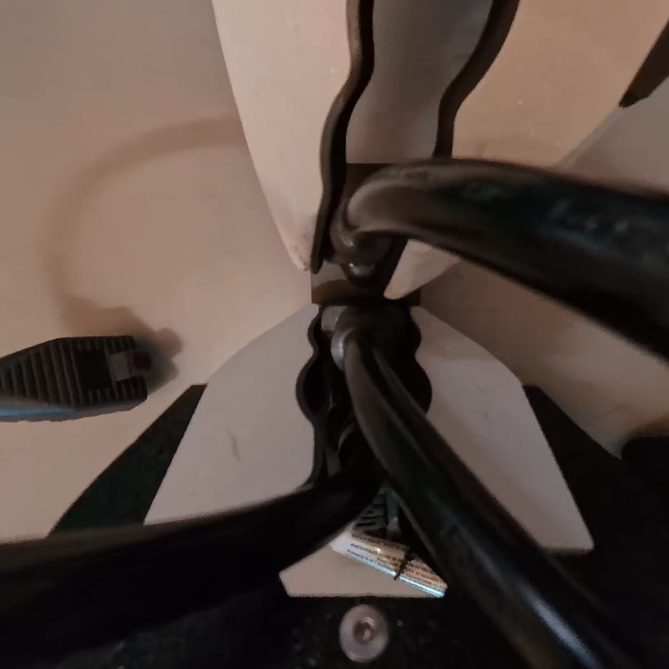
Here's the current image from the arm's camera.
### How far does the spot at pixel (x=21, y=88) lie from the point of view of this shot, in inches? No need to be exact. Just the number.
7

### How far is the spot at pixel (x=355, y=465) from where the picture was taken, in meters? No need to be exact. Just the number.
0.08

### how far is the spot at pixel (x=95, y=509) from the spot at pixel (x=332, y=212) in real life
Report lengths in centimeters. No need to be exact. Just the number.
7

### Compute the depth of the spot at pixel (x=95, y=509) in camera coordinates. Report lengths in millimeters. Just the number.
70

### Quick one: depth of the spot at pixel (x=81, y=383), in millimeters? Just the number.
157

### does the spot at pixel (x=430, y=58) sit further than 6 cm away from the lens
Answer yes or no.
Yes

